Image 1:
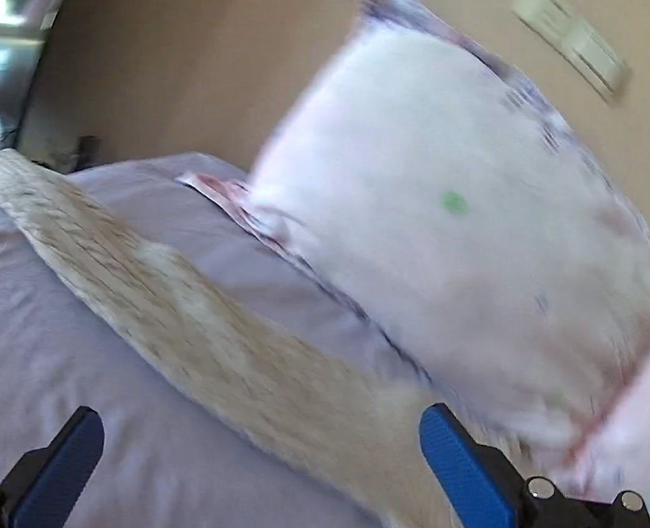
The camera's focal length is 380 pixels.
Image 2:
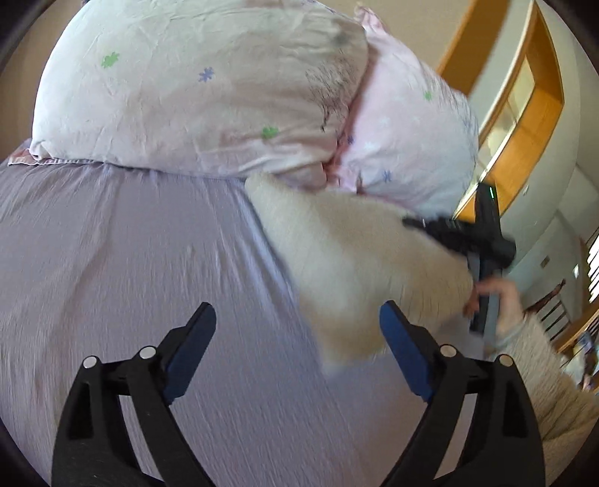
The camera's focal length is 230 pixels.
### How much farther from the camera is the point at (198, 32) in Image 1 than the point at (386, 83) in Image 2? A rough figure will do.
9 inches

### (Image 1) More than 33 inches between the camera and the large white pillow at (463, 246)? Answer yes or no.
No

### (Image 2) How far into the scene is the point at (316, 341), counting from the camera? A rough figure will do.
Approx. 7 inches

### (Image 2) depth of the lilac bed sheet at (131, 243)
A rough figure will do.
Approx. 7 inches

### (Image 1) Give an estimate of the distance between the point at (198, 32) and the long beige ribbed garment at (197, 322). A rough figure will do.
Approx. 23 inches

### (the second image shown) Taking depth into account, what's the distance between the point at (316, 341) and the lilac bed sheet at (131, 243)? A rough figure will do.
Approx. 8 inches

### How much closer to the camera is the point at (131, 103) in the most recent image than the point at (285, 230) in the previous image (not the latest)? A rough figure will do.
7 inches

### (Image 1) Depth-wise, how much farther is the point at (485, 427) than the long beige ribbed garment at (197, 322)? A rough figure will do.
Approx. 5 inches

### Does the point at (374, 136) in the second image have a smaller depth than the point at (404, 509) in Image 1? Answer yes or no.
No

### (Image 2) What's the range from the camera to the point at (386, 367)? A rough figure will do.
Approx. 7 inches

